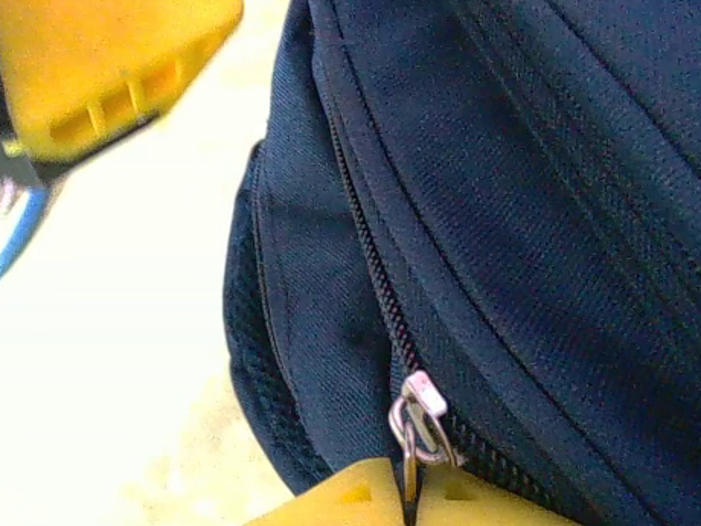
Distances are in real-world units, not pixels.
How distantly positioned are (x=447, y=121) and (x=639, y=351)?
0.05m

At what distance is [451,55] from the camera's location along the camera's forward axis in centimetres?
10.6

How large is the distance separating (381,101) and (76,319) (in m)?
0.24

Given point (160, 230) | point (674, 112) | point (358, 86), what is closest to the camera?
point (674, 112)

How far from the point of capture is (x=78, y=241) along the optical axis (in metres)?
0.31

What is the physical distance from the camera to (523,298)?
82mm

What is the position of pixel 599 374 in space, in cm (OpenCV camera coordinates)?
(3.3, 1.5, 7.5)

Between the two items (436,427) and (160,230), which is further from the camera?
(160,230)

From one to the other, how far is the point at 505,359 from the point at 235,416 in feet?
0.59

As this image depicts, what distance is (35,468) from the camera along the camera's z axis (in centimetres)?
27.7

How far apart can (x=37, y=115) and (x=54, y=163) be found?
1.6 centimetres

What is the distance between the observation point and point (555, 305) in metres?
0.08

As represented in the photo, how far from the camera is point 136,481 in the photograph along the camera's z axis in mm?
251

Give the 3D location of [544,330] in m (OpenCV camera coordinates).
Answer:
(0.026, 0.009, 0.079)

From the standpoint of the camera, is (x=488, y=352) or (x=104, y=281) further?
(x=104, y=281)

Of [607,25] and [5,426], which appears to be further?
[5,426]

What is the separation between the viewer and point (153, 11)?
0.14 meters

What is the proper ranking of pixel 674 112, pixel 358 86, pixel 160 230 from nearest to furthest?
pixel 674 112 < pixel 358 86 < pixel 160 230

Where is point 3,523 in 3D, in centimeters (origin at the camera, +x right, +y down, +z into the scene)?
(-15.4, 11.6, 27.4)

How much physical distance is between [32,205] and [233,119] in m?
0.13

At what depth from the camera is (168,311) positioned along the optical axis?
0.894 ft

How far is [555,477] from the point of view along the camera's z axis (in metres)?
0.07

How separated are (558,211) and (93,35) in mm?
113
